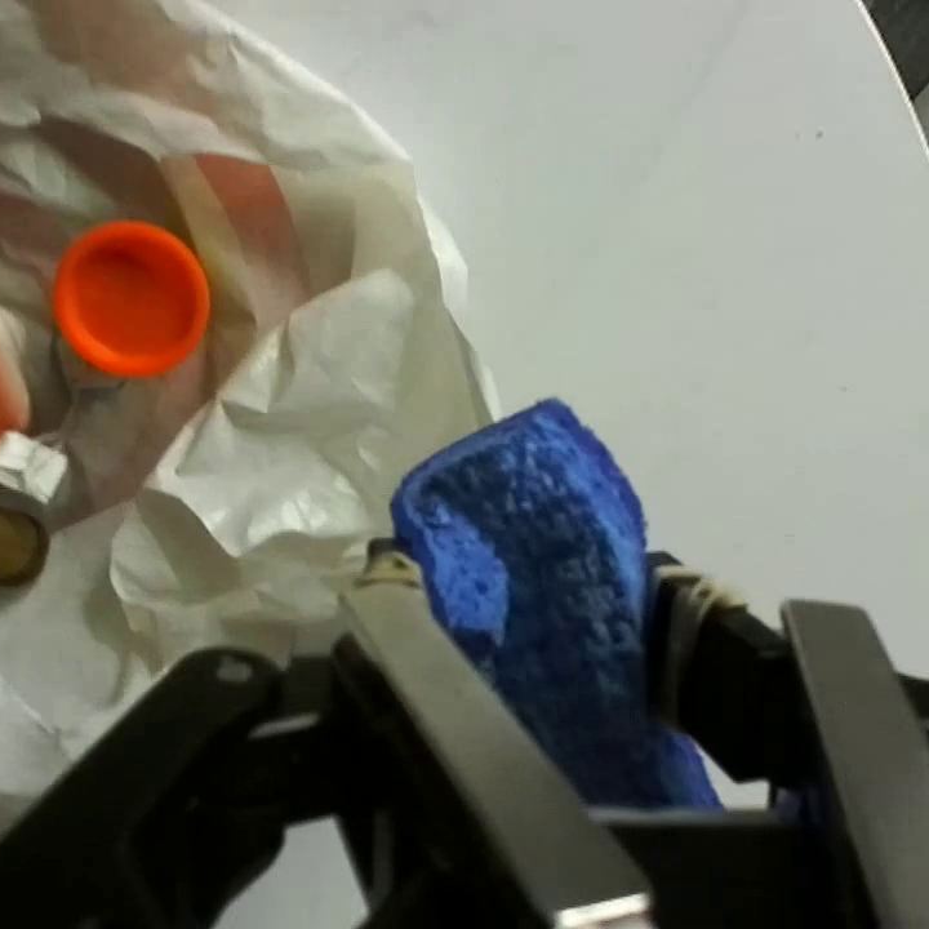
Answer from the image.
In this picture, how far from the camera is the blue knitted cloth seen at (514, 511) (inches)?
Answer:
6
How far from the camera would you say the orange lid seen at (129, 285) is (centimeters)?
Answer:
32
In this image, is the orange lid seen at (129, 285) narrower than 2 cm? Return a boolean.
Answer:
false
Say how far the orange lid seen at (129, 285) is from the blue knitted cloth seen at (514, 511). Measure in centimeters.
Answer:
20
